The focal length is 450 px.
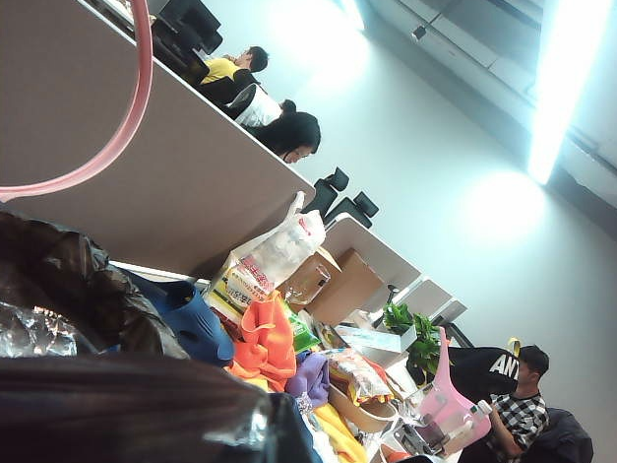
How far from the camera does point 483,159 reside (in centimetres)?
489.7

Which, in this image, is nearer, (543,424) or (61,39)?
(61,39)

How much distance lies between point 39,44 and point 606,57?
10.599 ft

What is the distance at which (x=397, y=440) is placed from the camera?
3.767 feet

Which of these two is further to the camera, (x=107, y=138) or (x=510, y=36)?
(x=510, y=36)

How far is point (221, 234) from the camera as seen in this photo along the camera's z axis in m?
0.92

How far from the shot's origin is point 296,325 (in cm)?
98.1

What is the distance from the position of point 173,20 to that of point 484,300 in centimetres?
377.2

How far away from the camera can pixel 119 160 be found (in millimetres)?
628

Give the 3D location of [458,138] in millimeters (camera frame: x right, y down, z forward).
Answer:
(1677, -1043, 5006)

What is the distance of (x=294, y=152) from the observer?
6.583ft

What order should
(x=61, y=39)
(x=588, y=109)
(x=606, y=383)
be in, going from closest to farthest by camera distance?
1. (x=61, y=39)
2. (x=588, y=109)
3. (x=606, y=383)

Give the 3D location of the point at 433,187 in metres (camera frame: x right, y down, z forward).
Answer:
(1.387, -0.486, 4.942)

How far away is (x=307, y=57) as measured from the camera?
221.00 inches

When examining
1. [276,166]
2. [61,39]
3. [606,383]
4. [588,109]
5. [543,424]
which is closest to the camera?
[61,39]

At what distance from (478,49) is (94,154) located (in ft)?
15.08

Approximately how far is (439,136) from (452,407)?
4.18m

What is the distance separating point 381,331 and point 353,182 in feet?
12.04

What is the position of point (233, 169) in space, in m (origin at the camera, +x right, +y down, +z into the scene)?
(-0.131, -0.108, 0.786)

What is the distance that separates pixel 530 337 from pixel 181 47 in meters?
4.03

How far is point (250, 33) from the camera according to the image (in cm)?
509.2

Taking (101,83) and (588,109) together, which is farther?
(588,109)

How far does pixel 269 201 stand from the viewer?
93.2 centimetres
